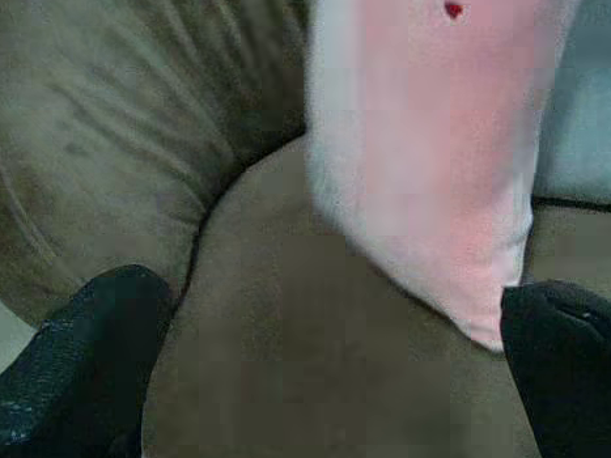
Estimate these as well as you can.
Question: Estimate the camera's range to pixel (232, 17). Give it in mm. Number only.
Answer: 637

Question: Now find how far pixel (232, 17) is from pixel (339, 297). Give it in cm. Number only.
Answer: 35

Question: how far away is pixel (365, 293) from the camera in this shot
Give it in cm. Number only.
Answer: 53

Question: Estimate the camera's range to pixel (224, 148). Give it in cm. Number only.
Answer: 70

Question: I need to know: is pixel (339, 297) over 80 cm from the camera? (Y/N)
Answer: N

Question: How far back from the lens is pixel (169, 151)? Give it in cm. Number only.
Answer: 62

